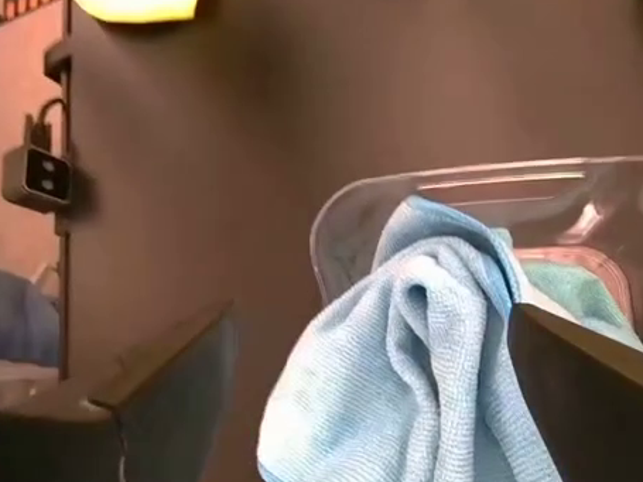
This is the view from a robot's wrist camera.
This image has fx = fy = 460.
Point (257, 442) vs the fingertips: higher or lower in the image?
Lower.
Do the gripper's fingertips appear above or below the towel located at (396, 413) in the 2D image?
Above.
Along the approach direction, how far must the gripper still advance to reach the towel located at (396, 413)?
5.9 centimeters.
